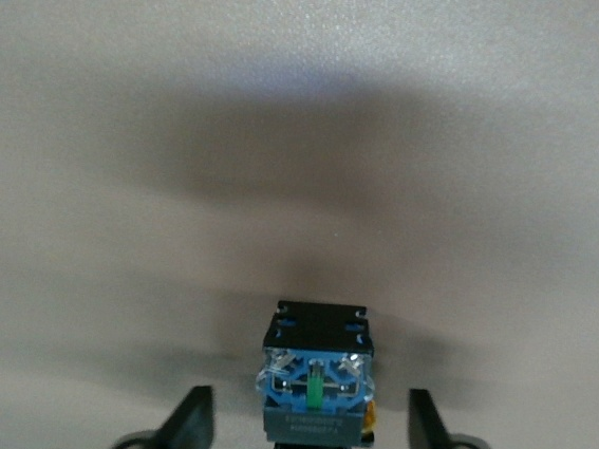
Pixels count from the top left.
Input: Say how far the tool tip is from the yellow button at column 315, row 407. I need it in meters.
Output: The straight-line distance between the gripper tips and the yellow button at column 315, row 407 is 0.038 meters.
